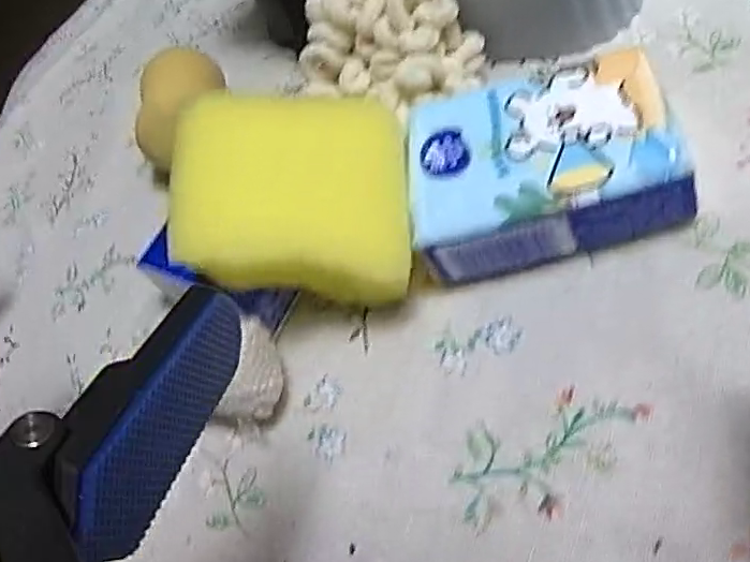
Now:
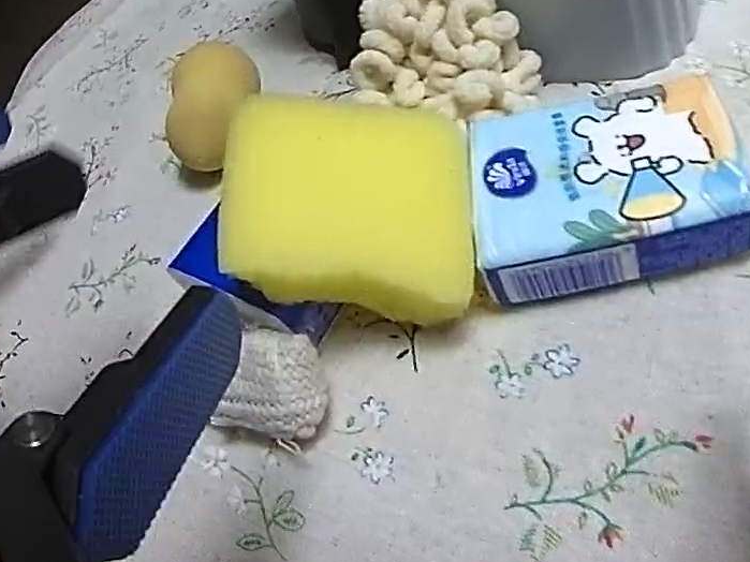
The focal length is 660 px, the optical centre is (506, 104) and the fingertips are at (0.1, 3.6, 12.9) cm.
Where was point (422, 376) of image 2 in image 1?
[371, 356]
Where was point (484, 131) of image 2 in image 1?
[422, 114]
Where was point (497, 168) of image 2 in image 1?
[433, 150]
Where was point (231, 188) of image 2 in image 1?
[179, 185]
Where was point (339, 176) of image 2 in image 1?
[278, 167]
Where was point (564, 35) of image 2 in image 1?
[505, 15]
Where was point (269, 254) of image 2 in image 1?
[217, 245]
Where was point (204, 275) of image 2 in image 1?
[165, 270]
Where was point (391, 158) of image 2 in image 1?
[330, 146]
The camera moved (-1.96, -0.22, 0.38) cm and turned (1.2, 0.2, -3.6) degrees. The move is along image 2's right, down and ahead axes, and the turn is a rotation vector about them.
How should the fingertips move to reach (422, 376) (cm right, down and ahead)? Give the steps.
Match in image 1: (371, 356)
Lens distortion: large, but it mostly cancels out here
Without the rotation = (371, 356) rotated by (-1.2, -0.2, 3.6) degrees = (351, 363)
Shift in x = 351 - 422 = -71 px
Pixels from centre = 351 - 506 = -155 px
Depth = (focal length * move right - pixels from centre * move ahead) / shift = (660 * (-1.96) - (-155) * 0.38) / (-71) = (-1293.6 - (-58.9)) / (-71) = -1234.7 / (-71) = 17.4 cm
Right of the camera: about -2.4 cm
Down from the camera: about 7.7 cm
Offset = (right, down, depth) - fingertips = (-2.4, 7.7, 17.4) - (0.1, 3.6, 12.9) = (-2.5, 4.1, 4.5) cm
Between the fingers? no
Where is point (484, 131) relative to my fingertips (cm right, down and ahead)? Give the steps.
Match in image 1: (422, 114)
Lens distortion: small
Without the rotation = (422, 114) rotated by (-1.2, -0.2, 3.6) degrees = (419, 122)
Shift in x = 419 - 484 = -65 px
Pixels from centre = 419 - 506 = -87 px
Depth = (focal length * move right - pixels from centre * move ahead) / shift = (660 * (-1.96) - (-87) * 0.38) / (-65) = (-1293.6 - (-33.06)) / (-65) = -1260.54 / (-65) = 19.4 cm
Right of the camera = (x - centre x) * depth / focal length = (484 - 506) * 19.4 / 660 = -0.6 cm
Down from the camera = (y - centre y) * depth / focal length = (131 - 104) * 19.4 / 660 = 0.8 cm
Offset = (right, down, depth) - fingertips = (-0.6, 0.8, 19.4) - (0.1, 3.6, 12.9) = (-0.7, -2.8, 6.5) cm
Between the fingers? no
